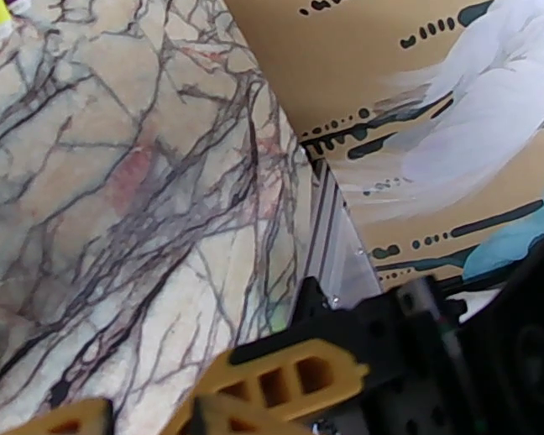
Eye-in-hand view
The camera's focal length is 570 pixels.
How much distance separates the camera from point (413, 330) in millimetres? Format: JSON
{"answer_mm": 162}
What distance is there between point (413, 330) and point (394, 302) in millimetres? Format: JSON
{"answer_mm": 16}
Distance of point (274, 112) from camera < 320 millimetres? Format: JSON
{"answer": false}
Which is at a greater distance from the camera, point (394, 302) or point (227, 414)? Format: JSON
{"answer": "point (394, 302)"}
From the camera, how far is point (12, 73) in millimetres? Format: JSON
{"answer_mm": 270}
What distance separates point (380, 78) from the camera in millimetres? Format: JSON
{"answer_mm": 660}
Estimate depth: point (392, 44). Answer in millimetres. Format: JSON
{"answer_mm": 633}
